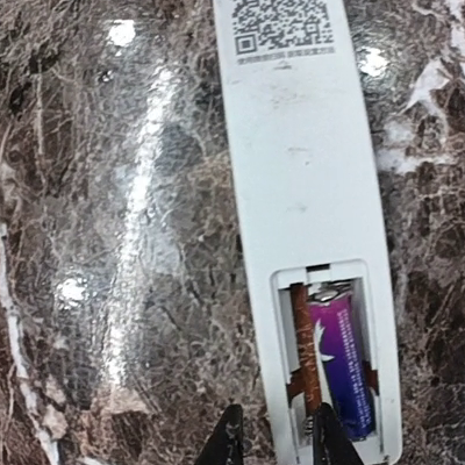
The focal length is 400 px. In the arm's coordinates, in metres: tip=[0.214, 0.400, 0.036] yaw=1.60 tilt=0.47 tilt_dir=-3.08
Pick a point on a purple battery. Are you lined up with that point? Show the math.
Purple battery: at (337, 345)
Where the gripper would land: (279, 387)
Error right in the image ≈ 0.015 m
Error up in the image ≈ 0.021 m
Image right, in the arm's axes = (cos(yaw), sin(yaw)) = (cos(1.60), sin(1.60)) = (-0.029, 1.000)
Image up, in the arm's axes = (-sin(yaw), cos(yaw)) = (-1.000, -0.029)
Move = error right × image right + error up × image up = 0.015 × (-0.029, 1.000) + 0.021 × (-1.000, -0.029) = (-0.021, 0.014) m
Target = tip + move = (0.214, 0.400) + (-0.021, 0.014) = (0.193, 0.414) m
Distance to move = √((-0.021)² + 0.014²) = 0.025 m
Lined up (within 0.02 m)? 0.025 ≥ 0.02, so no
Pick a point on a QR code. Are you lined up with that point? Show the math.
QR code: at (280, 13)
Where the gripper would land: (279, 387)
Error right in the image ≈ 0.002 m
Error up in the image ≈ 0.106 m
Image right, in the arm's axes = (cos(yaw), sin(yaw)) = (cos(1.60), sin(1.60)) = (-0.029, 1.000)
Image up, in the arm's axes = (-sin(yaw), cos(yaw)) = (-1.000, -0.029)
Move = error right × image right + error up × image up = 0.002 × (-0.029, 1.000) + 0.106 × (-1.000, -0.029) = (-0.106, -0.001) m
Target = tip + move = (0.214, 0.400) + (-0.106, -0.001) = (0.108, 0.399) m
Distance to move = √((-0.106)² + (-0.001)²) = 0.106 m
Lined up (within 0.02 m)? 0.106 ≥ 0.02, so no
